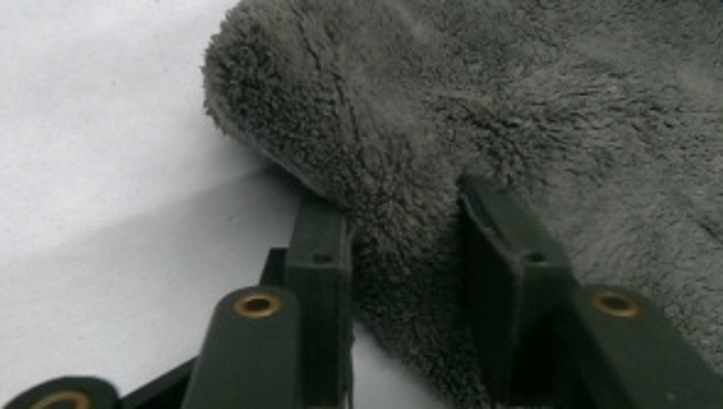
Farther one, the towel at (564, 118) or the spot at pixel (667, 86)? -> The farther one is the spot at pixel (667, 86).
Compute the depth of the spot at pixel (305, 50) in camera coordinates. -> Close to 0.088 m.
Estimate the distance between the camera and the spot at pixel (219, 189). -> Close to 0.111 m.
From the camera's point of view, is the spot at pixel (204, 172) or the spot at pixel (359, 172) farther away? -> I'd go with the spot at pixel (204, 172).
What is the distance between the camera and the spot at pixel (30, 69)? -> Somewhere near 0.107 m.
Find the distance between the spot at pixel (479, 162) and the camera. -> The camera is 0.104 m from the spot at pixel (479, 162).
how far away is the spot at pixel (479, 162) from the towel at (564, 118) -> ~0.030 m
